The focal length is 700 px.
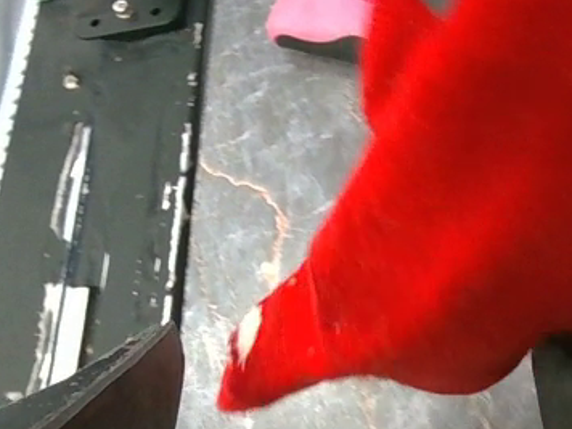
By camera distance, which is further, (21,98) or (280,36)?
(21,98)

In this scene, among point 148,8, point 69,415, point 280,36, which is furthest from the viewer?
point 148,8

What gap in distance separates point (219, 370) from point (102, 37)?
0.731ft

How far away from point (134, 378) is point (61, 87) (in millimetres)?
343

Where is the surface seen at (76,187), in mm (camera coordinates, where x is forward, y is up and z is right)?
(393, 14, -112)

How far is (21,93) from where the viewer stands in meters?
0.439

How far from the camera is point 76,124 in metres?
0.411

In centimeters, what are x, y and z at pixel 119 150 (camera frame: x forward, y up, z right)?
(39.6, 3.5, -8.9)

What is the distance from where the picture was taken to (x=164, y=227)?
1.201ft

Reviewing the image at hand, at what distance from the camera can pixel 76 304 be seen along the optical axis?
1.188 feet

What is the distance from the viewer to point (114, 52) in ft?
1.405

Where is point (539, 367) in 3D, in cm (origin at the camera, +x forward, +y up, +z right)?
(13.8, -3.2, 5.3)

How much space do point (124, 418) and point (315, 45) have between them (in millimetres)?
280

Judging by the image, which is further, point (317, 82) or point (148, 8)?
point (148, 8)

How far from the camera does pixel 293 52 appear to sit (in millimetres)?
390

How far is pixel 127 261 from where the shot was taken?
14.34 inches

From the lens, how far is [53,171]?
404 millimetres

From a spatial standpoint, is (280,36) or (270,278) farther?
(280,36)

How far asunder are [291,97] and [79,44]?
146mm

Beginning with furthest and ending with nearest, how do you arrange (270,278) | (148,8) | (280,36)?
(148,8)
(280,36)
(270,278)

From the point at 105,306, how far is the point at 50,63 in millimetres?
168

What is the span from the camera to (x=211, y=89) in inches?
15.64

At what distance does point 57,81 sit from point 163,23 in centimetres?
7.3
